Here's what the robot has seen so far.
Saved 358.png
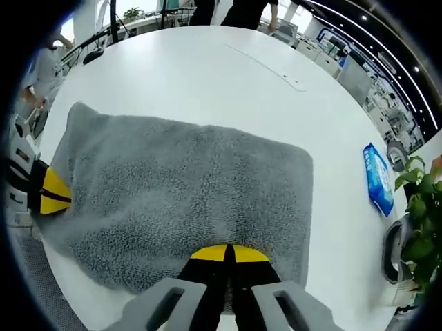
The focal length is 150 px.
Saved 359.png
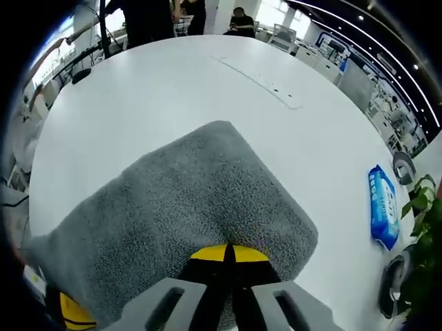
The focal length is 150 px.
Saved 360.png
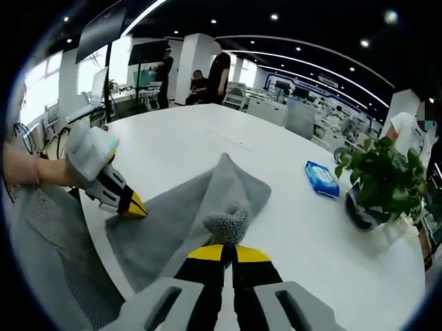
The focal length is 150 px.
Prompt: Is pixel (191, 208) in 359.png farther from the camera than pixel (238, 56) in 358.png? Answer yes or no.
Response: No.

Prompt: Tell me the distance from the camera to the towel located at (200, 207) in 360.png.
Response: 28.7 cm.

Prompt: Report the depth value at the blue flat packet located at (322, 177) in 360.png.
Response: 43.5 cm.

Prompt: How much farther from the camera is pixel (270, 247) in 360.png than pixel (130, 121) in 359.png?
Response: 8.2 cm.

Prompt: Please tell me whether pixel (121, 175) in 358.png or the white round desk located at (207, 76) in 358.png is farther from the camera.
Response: The white round desk located at (207, 76) in 358.png.

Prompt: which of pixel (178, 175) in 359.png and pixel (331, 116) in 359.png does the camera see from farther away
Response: Pixel (331, 116) in 359.png.

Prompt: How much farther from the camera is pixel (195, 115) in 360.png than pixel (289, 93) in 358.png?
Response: 59.7 cm.

